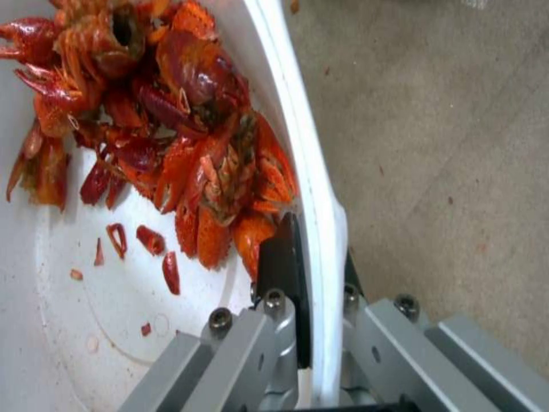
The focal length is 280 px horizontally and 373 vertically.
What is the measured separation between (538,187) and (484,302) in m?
0.216

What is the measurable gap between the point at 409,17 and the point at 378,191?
0.981 feet

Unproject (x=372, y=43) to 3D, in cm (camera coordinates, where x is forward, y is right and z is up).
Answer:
(64.7, 22.9, 28.4)

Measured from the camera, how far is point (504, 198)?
59.3 centimetres

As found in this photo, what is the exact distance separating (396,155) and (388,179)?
0.046 m

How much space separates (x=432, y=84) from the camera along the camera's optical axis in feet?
2.019

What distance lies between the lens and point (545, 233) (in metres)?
0.590

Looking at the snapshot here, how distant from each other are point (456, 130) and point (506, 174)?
0.401 ft

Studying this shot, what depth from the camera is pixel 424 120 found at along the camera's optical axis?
0.628m

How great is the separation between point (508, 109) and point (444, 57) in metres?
0.150

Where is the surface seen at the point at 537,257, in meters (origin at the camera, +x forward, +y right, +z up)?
(0.599, 0.570, -0.085)

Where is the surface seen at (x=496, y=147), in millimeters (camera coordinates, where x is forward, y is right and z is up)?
(589, 473, 92)

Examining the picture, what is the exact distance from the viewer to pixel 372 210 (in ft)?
2.250

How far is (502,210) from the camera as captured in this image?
0.596m

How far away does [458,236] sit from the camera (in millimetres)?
628

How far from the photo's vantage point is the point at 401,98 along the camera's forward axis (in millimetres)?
638

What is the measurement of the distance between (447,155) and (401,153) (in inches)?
3.77

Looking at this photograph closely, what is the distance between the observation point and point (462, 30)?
58.8 cm
